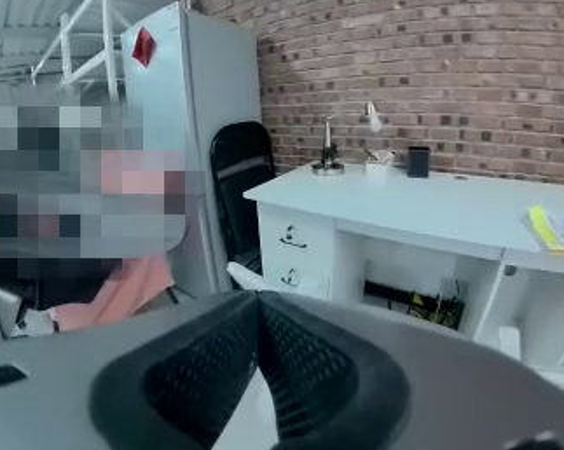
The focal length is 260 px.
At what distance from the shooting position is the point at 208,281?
1.367m

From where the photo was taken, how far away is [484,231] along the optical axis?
63.2 cm

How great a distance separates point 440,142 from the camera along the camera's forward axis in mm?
1043

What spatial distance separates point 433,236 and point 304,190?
1.633ft

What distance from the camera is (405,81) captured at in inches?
39.38

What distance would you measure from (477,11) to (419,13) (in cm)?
24.8

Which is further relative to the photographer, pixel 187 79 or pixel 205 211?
pixel 205 211

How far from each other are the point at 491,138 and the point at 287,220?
931 mm

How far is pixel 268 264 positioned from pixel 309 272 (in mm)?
202

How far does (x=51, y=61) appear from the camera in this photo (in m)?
1.956

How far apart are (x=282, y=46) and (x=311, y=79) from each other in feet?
0.879

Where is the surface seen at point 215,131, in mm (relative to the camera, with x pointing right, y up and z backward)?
(-307, 424, -1132)

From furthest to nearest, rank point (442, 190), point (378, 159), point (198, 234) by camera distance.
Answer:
1. point (198, 234)
2. point (378, 159)
3. point (442, 190)

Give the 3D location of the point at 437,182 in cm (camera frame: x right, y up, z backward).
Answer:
(62.6, 14.8, -97.5)

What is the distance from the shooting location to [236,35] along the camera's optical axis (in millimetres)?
1076

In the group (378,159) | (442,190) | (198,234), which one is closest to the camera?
(442,190)

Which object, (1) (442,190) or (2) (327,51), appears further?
(2) (327,51)

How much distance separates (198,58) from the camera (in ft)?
3.041

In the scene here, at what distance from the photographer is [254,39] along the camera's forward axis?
1185mm

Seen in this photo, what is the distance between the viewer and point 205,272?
134.6cm

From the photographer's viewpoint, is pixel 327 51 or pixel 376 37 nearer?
pixel 376 37

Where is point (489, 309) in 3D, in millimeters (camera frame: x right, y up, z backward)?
(611, -278, -689)

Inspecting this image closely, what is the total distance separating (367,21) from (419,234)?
0.980m
